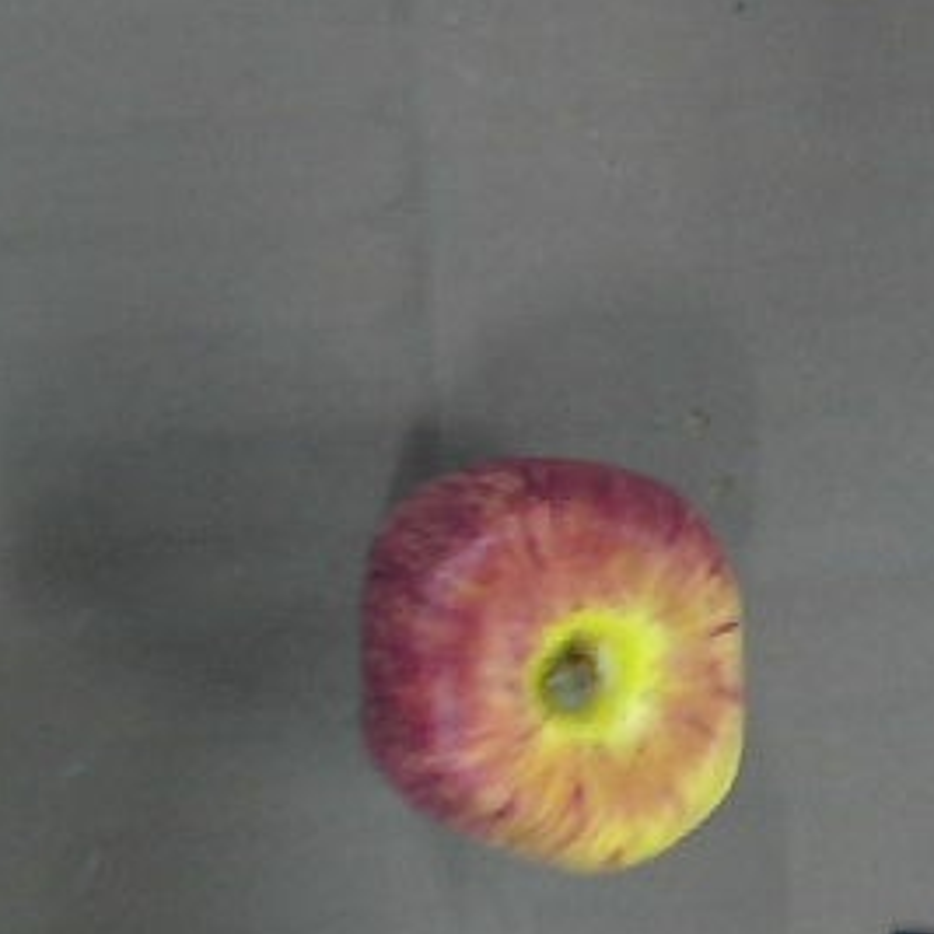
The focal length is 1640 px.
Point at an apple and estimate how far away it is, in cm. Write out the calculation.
Pixel: (550, 606)
Endpoints: (554, 460), (554, 862)
Span in pixels = 862 - 460 = 402 px
Real span ~ 6.1 cm
Depth = focal length * real span / span in pixels = 1640 * 6.1 / 402 = 24.9 cm
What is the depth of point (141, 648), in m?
0.303
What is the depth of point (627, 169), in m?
0.292
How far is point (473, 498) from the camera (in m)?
0.247
